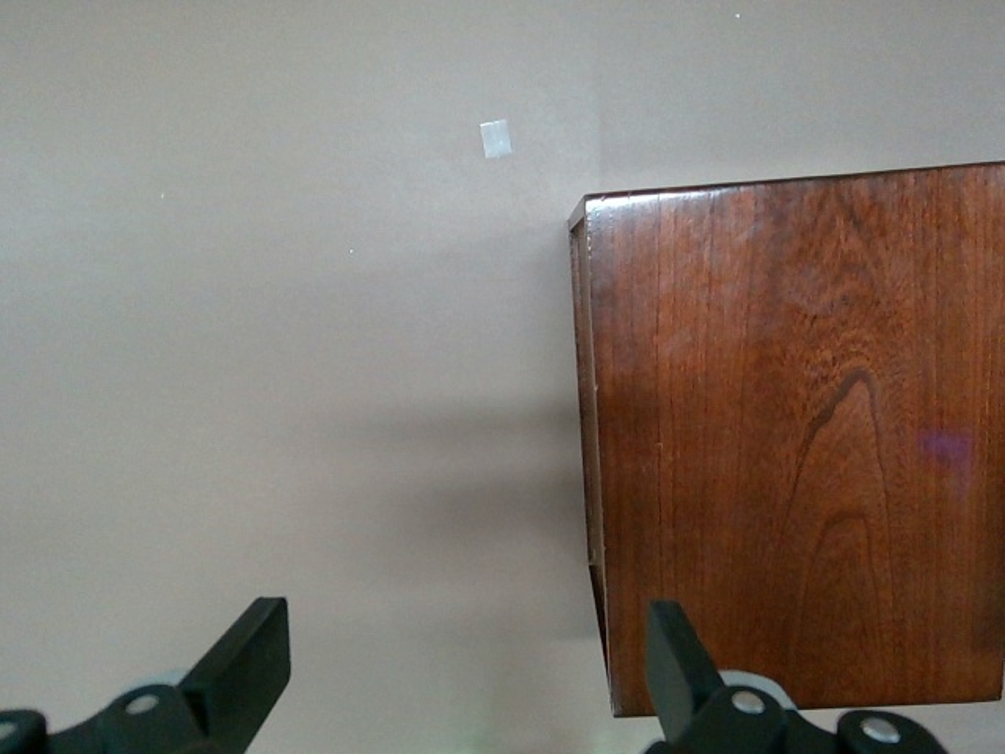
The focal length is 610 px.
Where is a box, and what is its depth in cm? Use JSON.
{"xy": [801, 426], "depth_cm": 36.4}
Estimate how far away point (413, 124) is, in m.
0.535
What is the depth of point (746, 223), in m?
0.344
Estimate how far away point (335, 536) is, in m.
0.612
